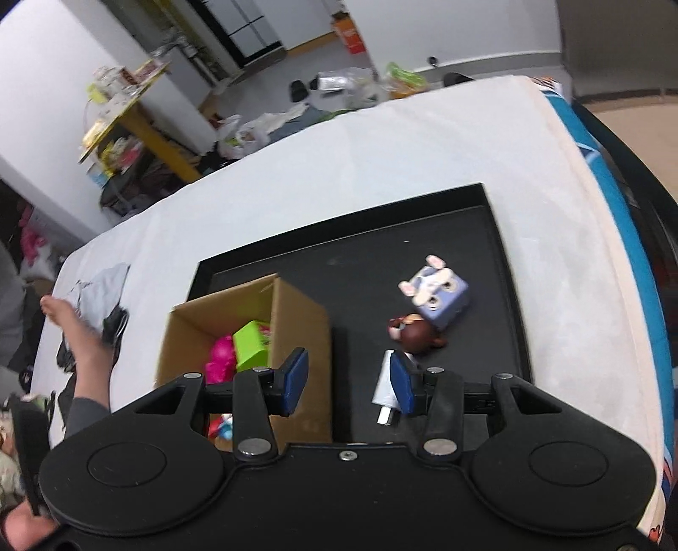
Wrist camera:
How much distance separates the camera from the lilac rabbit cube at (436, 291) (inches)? 10.4
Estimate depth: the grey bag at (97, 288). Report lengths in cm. 64.0
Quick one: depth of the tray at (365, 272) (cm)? 35.2
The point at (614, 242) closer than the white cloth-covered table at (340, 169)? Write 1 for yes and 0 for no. 1
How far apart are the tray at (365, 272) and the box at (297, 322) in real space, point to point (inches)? 4.7
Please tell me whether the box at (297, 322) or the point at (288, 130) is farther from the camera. point at (288, 130)
